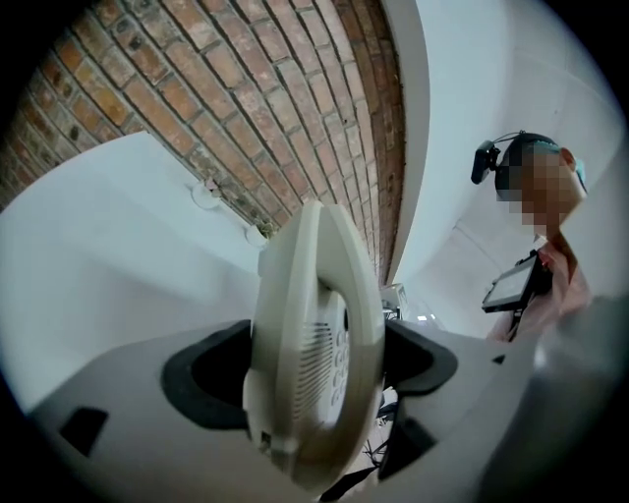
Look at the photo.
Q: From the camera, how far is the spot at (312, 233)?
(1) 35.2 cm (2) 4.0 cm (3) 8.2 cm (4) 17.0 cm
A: 3
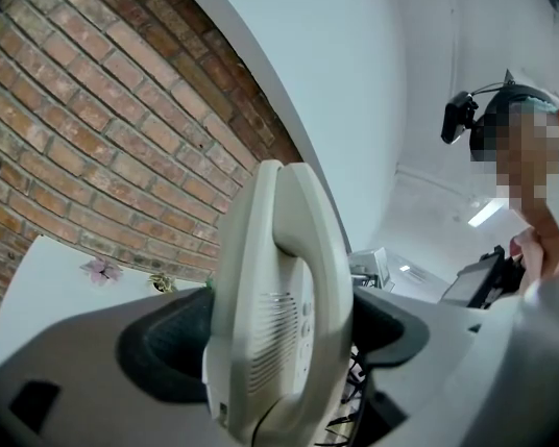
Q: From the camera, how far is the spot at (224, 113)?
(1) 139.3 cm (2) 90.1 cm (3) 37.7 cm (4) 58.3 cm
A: 3
